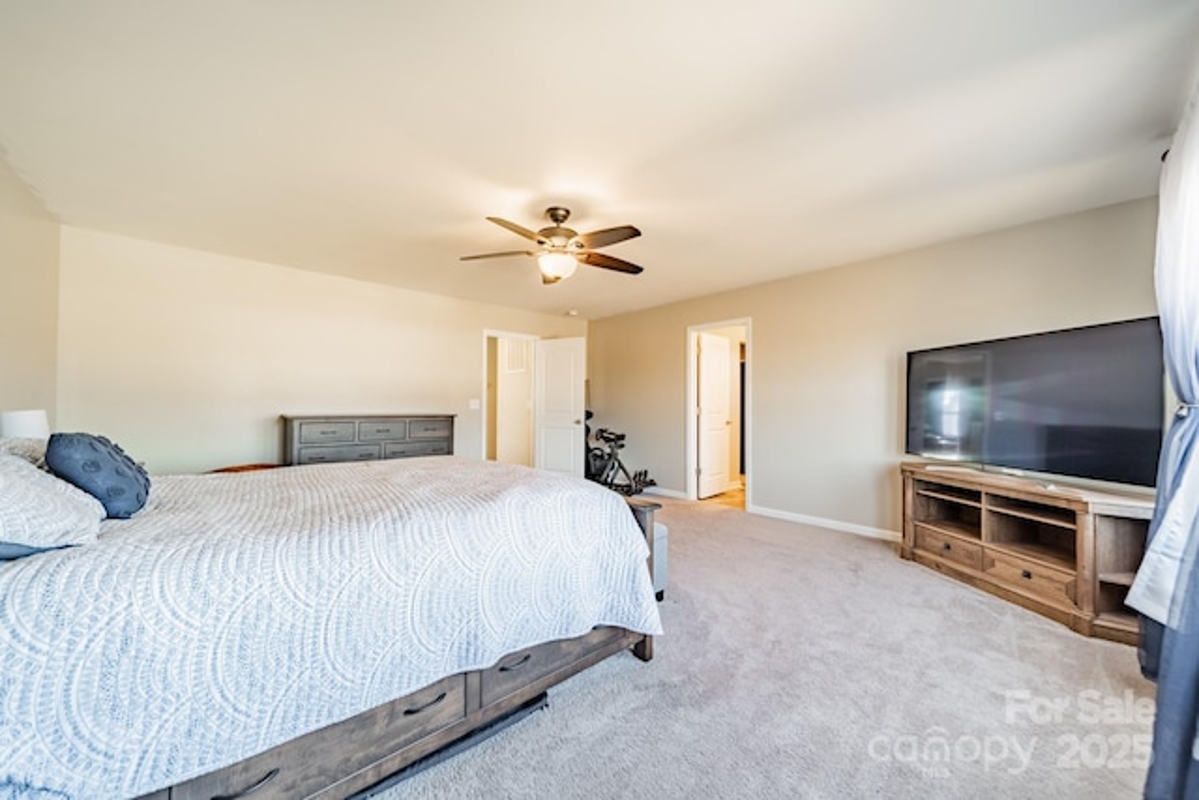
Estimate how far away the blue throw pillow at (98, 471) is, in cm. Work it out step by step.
Edges: (51, 434), (143, 508)
Physical size ≈ 35.9 cm
Apparent size = √((143 - 51)² + (508 - 434)²) = 118 px
Focal length ≈ 460 px
Distance from the camera = focal length · physical size / apparent size = 460 · 35.9 / 118 = 139.9 cm
